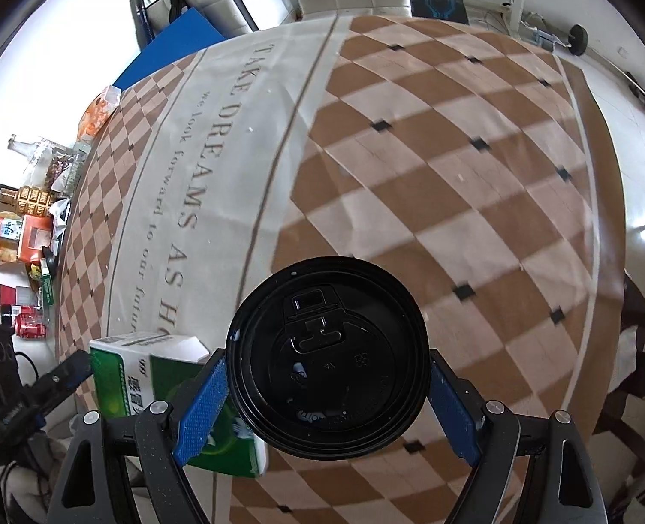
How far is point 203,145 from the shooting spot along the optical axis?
0.265 m

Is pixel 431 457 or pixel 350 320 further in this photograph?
pixel 431 457

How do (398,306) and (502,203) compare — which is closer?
(398,306)

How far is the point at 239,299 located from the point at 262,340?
0.113 meters

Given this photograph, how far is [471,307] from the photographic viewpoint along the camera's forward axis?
16.2cm

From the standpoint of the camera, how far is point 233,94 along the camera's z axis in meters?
0.267

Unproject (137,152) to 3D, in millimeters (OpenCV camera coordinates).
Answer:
(-294, -181, 318)

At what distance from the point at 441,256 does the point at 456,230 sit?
0.023 metres

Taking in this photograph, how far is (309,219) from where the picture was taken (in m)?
0.209

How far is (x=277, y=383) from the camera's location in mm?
108

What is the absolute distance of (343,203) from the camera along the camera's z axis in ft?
0.665

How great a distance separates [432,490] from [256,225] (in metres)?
0.274

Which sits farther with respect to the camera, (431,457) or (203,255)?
(203,255)

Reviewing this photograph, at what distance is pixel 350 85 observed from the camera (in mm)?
219

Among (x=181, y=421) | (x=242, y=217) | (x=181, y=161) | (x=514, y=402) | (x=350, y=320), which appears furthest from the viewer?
(x=181, y=161)

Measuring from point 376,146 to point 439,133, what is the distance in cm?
5.7

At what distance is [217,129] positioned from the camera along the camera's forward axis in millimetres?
262

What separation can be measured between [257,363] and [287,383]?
1.7 cm

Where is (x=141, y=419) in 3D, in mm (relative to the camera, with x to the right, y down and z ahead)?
(-60, 50, 60)

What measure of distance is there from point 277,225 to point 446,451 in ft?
0.752

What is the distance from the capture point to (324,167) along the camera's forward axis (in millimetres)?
213

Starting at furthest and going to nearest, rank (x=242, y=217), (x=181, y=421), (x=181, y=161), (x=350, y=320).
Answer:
1. (x=181, y=161)
2. (x=242, y=217)
3. (x=350, y=320)
4. (x=181, y=421)

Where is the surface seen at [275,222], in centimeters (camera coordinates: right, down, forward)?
(-3.9, -3.3, 21.8)
